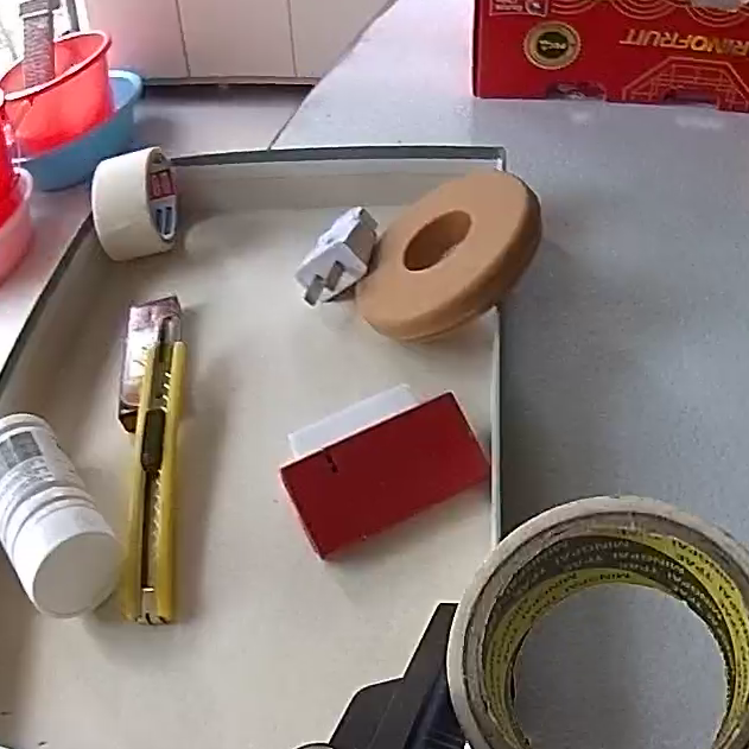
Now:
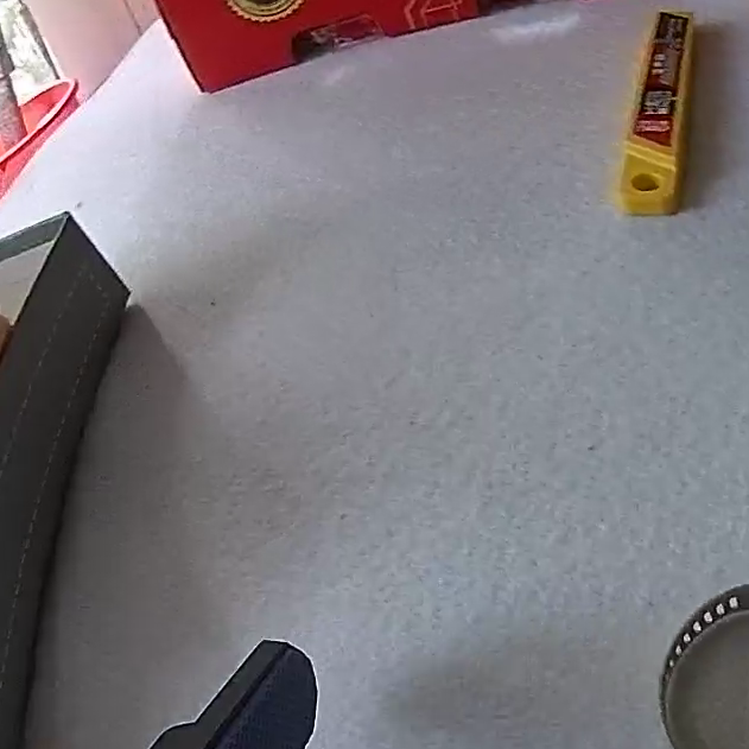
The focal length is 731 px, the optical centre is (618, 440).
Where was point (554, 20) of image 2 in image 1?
[708, 120]
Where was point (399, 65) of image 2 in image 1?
[624, 123]
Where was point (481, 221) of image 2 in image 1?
[709, 219]
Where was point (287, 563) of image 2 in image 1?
[662, 335]
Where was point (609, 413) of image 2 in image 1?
out of view
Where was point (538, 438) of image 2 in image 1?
out of view
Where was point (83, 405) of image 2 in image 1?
hidden
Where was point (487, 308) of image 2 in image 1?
[725, 256]
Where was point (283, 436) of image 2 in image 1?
[641, 288]
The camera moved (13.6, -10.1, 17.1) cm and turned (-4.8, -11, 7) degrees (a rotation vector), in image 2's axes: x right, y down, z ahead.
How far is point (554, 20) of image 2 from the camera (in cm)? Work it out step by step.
Match in image 1: (708, 120)
Lens distortion: too large to triangulate
Depth by eye ≈ 23.7 cm
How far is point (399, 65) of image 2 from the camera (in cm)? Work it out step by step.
Match in image 1: (624, 123)
Lens distortion: too large to triangulate
Depth by eye ≈ 23.1 cm
